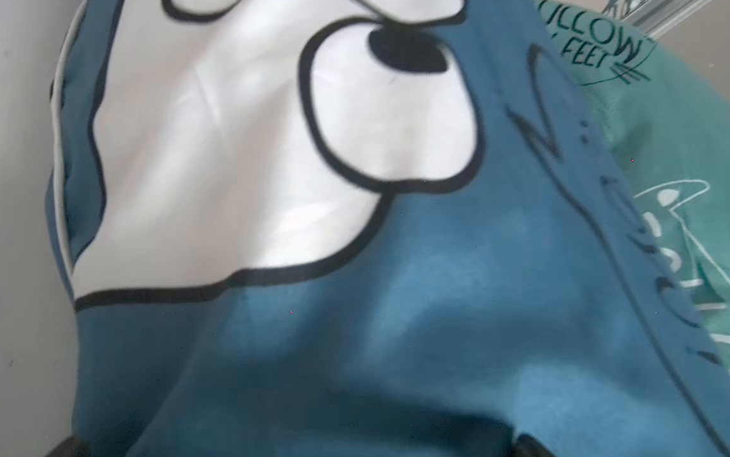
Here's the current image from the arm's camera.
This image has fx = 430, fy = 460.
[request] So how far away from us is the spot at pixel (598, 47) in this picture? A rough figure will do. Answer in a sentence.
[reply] Measured from the camera, the spot at pixel (598, 47) is 42 cm away.
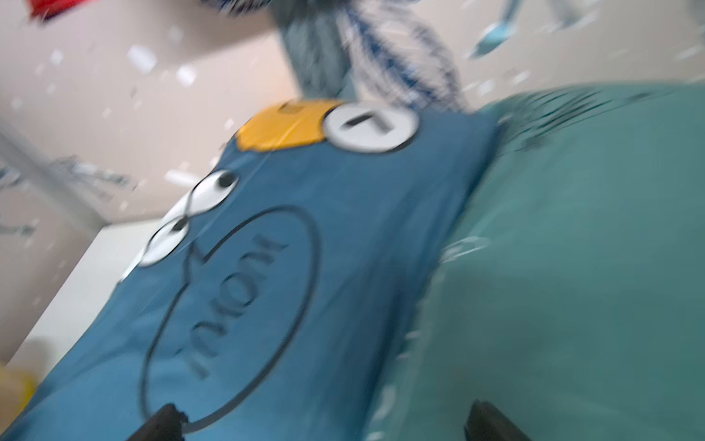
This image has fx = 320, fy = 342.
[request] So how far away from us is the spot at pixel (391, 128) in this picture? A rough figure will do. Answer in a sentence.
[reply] Measured from the camera, the spot at pixel (391, 128) is 33 cm away.
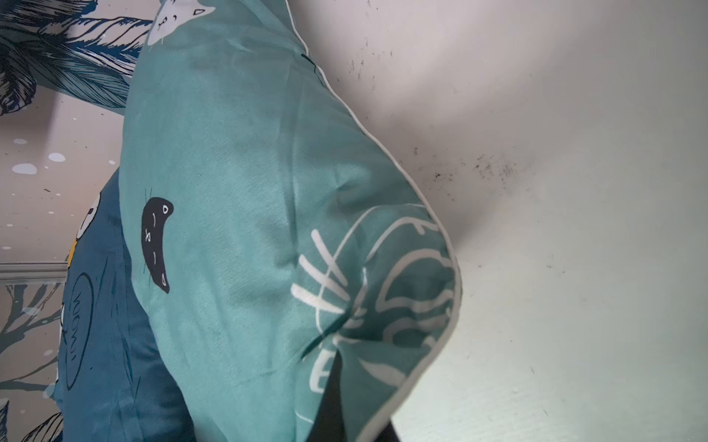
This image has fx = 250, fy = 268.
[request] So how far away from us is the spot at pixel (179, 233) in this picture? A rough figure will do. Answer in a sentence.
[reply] Measured from the camera, the spot at pixel (179, 233) is 18 cm away.
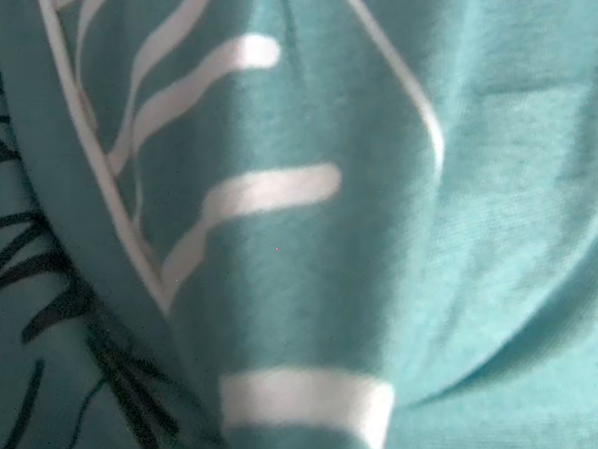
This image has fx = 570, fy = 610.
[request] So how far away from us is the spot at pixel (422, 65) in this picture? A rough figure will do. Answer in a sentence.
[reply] Measured from the camera, the spot at pixel (422, 65) is 8 cm away.
